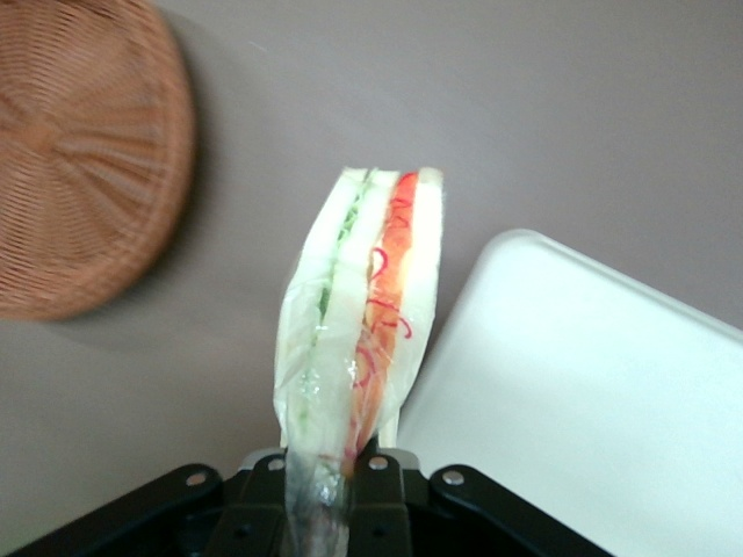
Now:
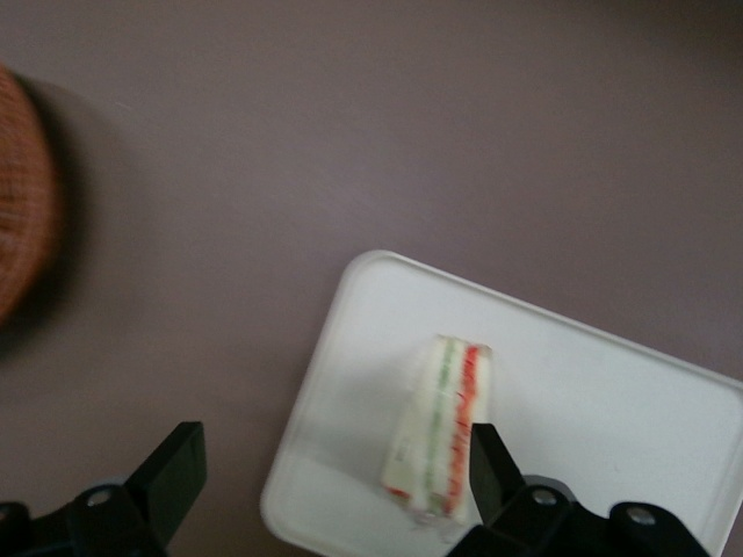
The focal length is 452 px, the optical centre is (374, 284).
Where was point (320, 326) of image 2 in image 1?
[451, 304]
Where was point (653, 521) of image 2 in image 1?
on the gripper
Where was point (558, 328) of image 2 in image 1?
[705, 332]
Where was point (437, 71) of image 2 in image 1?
[615, 34]
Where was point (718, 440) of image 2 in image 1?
out of view
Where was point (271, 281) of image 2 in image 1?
hidden
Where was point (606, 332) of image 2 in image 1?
out of view
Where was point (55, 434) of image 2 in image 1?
[174, 383]
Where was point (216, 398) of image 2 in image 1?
hidden
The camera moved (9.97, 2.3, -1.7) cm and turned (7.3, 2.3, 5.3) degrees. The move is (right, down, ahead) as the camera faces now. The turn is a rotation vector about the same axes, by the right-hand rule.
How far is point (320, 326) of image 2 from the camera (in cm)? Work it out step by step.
Match in image 1: (451, 304)
Lens distortion: small
Corrected for the turn = (451, 304) rotated by (-7.3, -2.3, -5.3) degrees = (438, 356)
Disparity in x = 438 - 320 = 118 px
Pixels from centre = 438 - 374 = 64 px
Depth = (focal length * move right - pixels from centre * move ahead) / disparity = (452 * 9.97 - 64 * (-1.7)) / 118 = (4506.44 - (-108.8)) / 118 = 4615.24 / 118 = 39.1 cm
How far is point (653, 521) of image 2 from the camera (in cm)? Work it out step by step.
Match in image 1: it moves with the camera, so can't triangulate
Depth ≈ 9.2 cm
